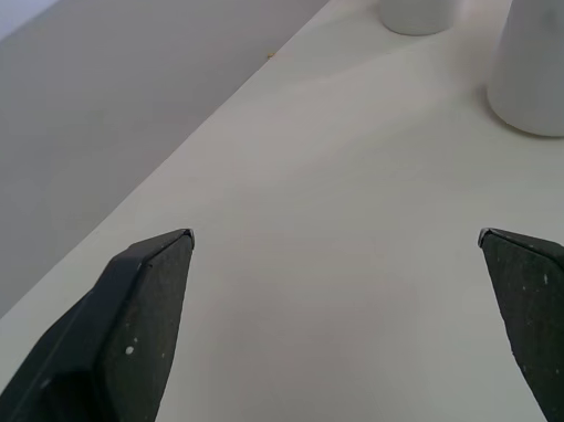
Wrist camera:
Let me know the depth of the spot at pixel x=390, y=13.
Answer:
35.5 cm
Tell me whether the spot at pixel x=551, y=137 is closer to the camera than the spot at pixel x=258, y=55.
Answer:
yep
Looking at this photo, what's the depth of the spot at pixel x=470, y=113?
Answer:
29.5 cm
